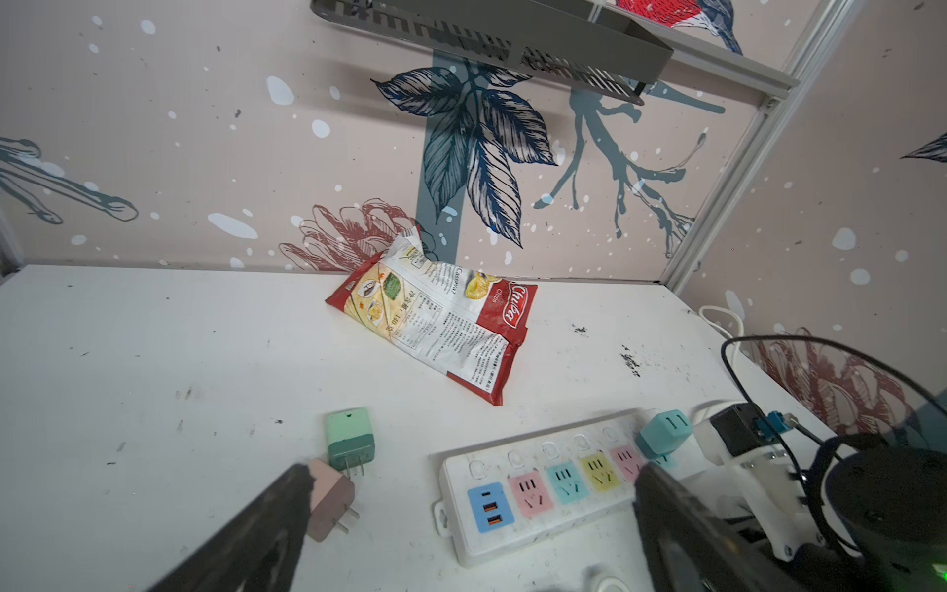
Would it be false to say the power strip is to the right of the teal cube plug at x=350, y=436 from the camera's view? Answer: no
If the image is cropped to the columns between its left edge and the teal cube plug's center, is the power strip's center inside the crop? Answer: no
